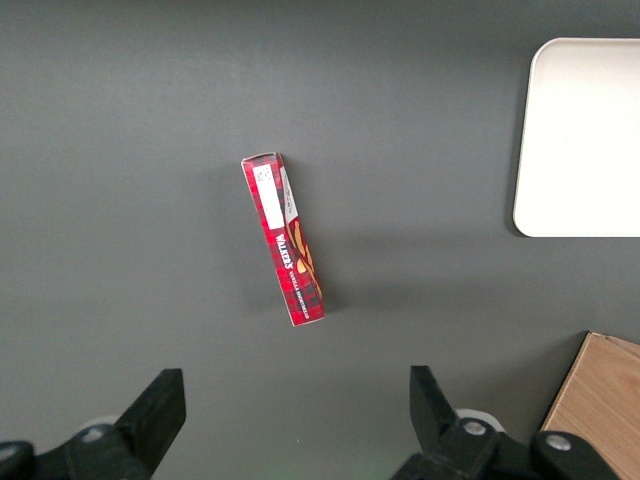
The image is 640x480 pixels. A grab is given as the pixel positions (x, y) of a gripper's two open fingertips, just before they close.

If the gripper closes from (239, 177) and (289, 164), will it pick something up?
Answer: No

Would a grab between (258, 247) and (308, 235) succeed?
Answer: Yes

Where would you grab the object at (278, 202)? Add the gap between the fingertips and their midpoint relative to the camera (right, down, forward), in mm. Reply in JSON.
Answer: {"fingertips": [[263, 261], [304, 217]], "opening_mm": 75, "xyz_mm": [-49, -7, 483]}

